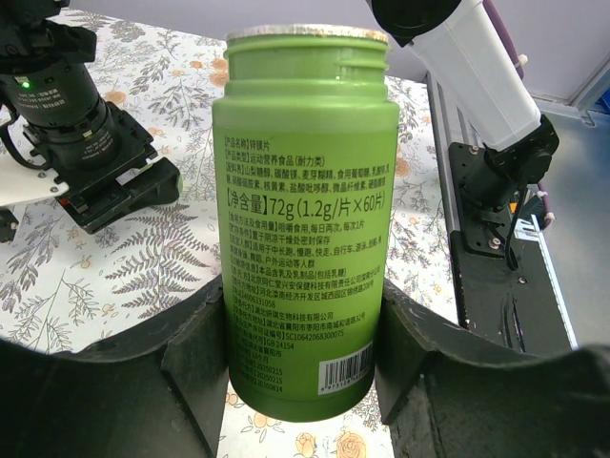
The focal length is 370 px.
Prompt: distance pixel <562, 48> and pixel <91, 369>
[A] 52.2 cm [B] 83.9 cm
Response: [B] 83.9 cm

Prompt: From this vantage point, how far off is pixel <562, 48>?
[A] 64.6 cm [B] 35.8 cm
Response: [A] 64.6 cm

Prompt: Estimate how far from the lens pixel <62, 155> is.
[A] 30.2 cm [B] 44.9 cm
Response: [A] 30.2 cm

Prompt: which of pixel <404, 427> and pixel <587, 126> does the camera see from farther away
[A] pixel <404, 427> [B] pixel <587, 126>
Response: [B] pixel <587, 126>

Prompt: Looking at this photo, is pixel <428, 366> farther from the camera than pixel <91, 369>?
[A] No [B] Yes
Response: [B] Yes

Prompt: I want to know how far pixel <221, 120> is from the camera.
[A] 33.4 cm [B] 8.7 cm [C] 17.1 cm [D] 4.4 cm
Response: [B] 8.7 cm

